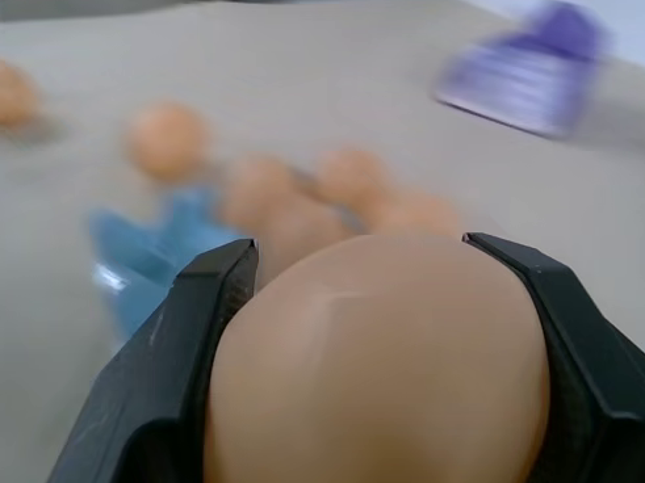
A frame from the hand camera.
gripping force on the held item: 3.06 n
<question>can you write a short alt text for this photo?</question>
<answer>a brown egg held between two black gripper jaws, with more eggs blurred behind it.</answer>
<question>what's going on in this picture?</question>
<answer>a gripper with dark jaws is holding a brown egg close to the camera, while several more eggs, a light blue object and a purple item sit out of focus on a pale surface.</answer>
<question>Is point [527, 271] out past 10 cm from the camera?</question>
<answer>no</answer>
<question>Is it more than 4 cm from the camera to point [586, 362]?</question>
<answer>yes</answer>
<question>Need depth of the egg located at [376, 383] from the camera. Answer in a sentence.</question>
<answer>The depth is 5.8 cm.</answer>
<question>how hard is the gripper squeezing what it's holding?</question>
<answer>3.06 n</answer>
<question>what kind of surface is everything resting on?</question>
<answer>the things in the background are on a plain, light grey-beige surface.</answer>
